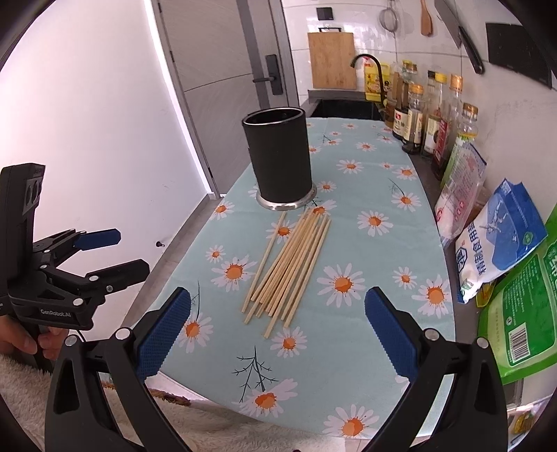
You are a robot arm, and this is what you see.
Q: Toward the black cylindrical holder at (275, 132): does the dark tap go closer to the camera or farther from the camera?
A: Closer.
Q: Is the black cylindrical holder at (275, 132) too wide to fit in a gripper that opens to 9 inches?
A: No.
